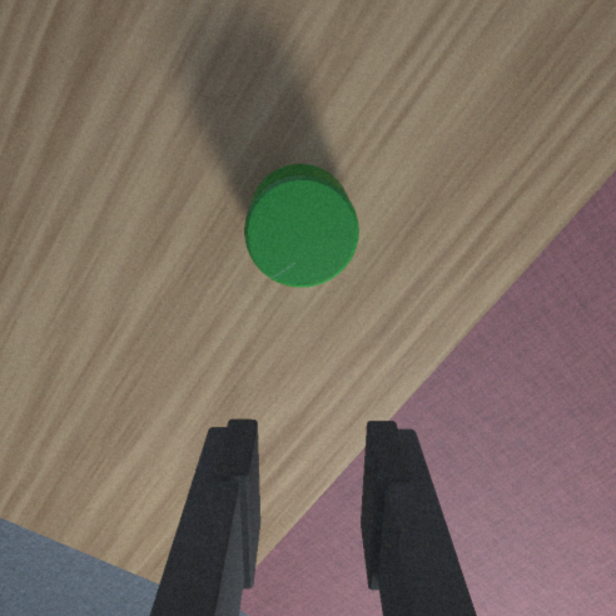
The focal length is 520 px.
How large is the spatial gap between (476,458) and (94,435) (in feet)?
0.54

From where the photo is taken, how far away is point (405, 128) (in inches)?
6.71

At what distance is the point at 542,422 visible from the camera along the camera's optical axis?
0.22 m

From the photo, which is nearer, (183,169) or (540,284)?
(183,169)

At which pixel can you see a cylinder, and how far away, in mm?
(301,227), 156 mm

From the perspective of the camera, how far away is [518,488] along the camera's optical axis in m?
0.23

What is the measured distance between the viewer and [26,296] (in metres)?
0.19

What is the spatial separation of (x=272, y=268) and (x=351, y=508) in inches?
5.20

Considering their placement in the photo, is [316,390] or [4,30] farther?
[316,390]

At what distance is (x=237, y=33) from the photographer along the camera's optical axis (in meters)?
0.16

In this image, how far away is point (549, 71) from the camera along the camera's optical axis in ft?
0.54

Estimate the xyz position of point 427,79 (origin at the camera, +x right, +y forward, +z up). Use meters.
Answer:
(0.038, 0.165, 0.072)

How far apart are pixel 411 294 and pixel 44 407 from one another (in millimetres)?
153

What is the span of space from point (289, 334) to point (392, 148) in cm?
7.7

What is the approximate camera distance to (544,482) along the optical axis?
0.764 feet

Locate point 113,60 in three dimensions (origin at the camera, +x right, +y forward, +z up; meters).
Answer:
(-0.060, 0.160, 0.076)

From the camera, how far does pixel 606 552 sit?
0.25m
